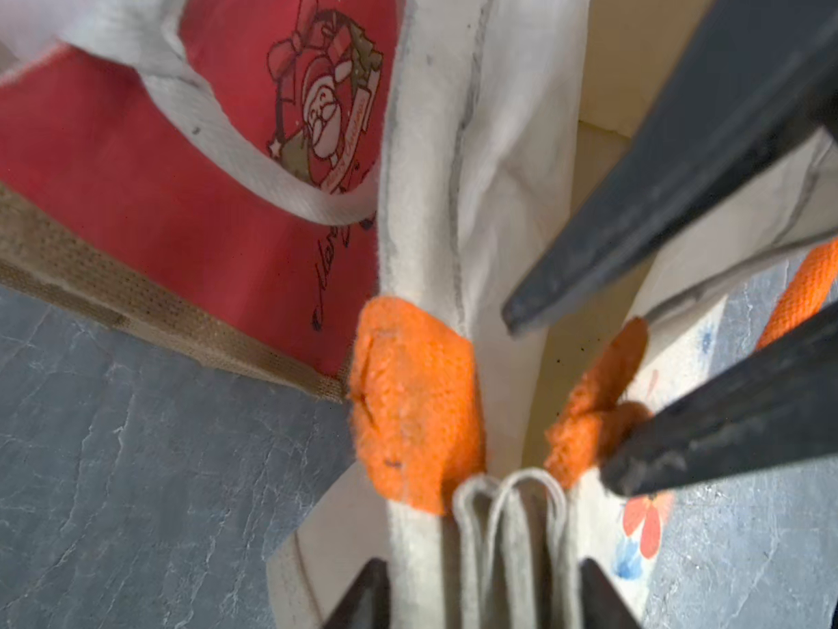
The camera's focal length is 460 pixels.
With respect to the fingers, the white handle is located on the left.
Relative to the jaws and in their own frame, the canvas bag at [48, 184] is 10.3 cm left, 6.5 cm up and 4.7 cm forward.
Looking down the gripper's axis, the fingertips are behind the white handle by 5.2 cm.
